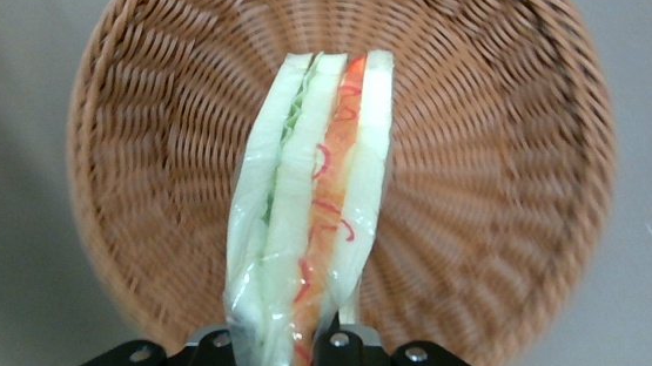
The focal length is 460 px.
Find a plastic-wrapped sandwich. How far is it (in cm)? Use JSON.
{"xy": [306, 204], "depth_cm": 14.2}
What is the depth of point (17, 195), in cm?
31.6
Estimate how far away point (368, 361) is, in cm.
11.3
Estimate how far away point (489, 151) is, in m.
0.28
